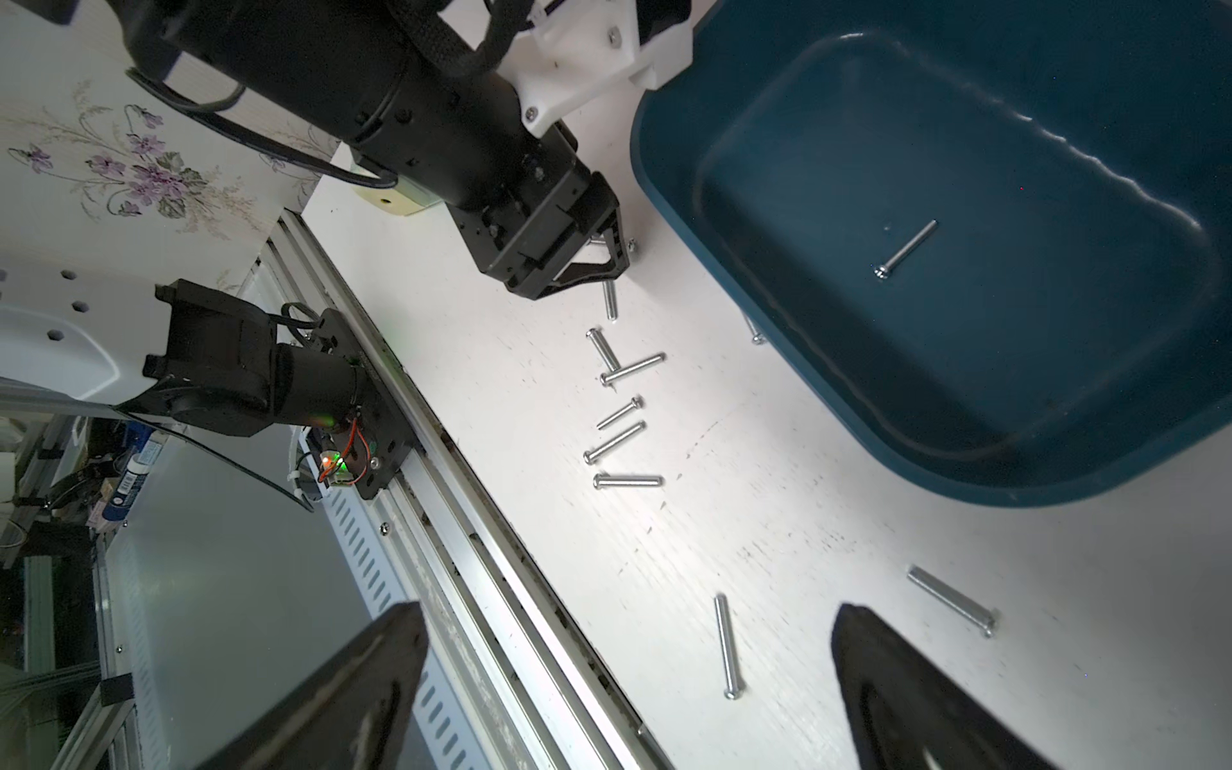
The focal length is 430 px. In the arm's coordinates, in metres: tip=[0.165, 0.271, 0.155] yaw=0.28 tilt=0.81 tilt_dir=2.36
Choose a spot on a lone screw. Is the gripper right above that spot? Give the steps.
Lone screw: pixel (726, 646)
Spot straight below the gripper: (752, 549)
Gap right in the picture ≈ -0.016 m
Gap up in the picture ≈ -0.044 m
Picture right, in the arm's axes = (cos(yaw), sin(yaw)) = (cos(0.28), sin(0.28)) = (0.961, 0.276)
Picture up, in the arm's axes = (-sin(yaw), cos(yaw)) = (-0.276, 0.961)
Move = gap right * picture right + gap up * picture up = -0.016 * (0.961, 0.276) + (-0.044) * (-0.276, 0.961) = (-0.003, -0.047) m
Goal = tip + move = (0.165, 0.271) + (-0.003, -0.047) = (0.162, 0.224) m
Distance to move = sqrt((-0.003)^2 + (-0.047)^2) = 0.047 m
Lined up (within 0.02 m)? 0.047 >= 0.02, so no
